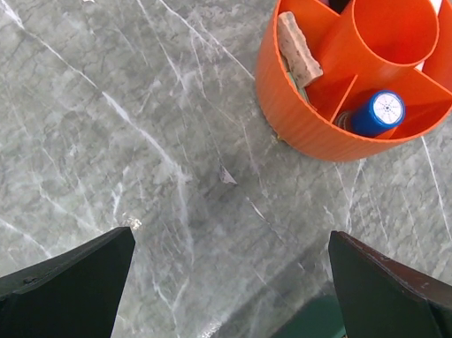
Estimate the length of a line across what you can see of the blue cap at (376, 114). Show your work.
Real size ≈ 2.4 cm
Opposite edges: (366, 102), (389, 129)
Size in pixels = sqrt((389 - 366)^2 + (129 - 102)^2) = 35 px
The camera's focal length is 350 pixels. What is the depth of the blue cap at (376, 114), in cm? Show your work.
Depth = focal length * real size / size in pixels = 350 * 2.4 / 35 = 24.0 cm
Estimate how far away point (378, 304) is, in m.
0.096
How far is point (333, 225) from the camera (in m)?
0.330
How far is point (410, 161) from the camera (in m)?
0.354
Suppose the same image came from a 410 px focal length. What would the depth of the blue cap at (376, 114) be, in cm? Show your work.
Depth = focal length * real size / size in pixels = 410 * 2.4 / 35 = 28.1 cm
